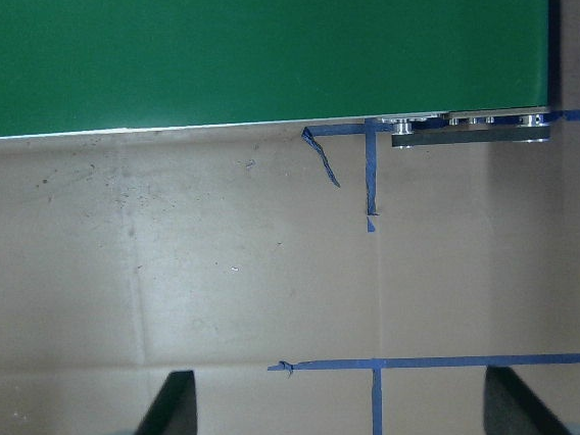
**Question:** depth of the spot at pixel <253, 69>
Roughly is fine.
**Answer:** About 38 centimeters from the camera.

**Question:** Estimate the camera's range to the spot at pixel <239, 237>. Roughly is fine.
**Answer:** 48 centimeters from the camera.

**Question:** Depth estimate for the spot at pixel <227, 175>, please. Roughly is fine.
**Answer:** About 47 centimeters from the camera.

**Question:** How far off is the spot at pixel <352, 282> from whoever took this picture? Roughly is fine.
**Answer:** Close to 48 centimeters.

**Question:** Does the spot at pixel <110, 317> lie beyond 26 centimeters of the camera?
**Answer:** yes

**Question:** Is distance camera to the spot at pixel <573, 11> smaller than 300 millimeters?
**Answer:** no

